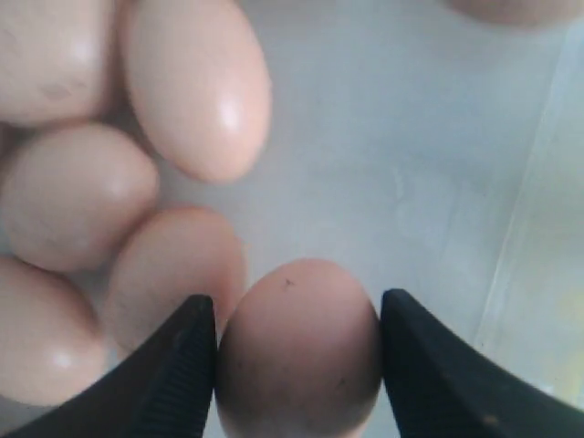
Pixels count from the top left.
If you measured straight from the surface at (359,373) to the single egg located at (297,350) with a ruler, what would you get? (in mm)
15 mm
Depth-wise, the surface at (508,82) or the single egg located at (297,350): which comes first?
The single egg located at (297,350)
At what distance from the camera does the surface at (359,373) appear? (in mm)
99 mm
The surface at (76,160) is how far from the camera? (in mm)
136 mm
